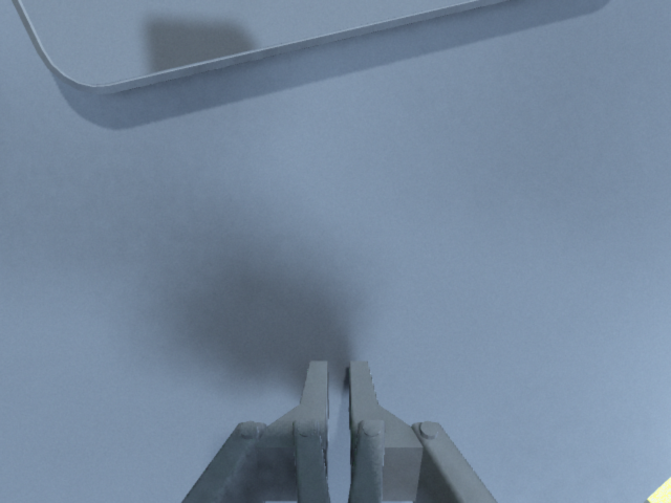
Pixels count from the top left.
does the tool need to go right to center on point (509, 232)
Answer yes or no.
yes
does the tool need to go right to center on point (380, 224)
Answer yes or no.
yes
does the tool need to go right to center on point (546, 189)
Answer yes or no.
yes
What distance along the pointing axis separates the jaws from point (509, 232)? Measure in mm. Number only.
24
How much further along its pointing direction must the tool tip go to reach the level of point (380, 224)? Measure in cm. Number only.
1.2
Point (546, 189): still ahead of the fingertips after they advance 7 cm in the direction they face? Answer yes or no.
no
